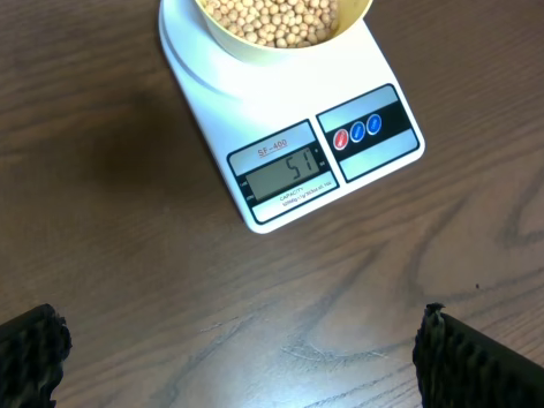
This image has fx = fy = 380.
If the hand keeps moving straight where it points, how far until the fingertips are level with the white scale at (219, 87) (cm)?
I'd say 20 cm.
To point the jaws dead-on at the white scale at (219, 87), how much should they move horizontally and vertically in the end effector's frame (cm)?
The in-plane displacement from the gripper axis to the white scale at (219, 87) amounts to 2 cm left and 3 cm up.
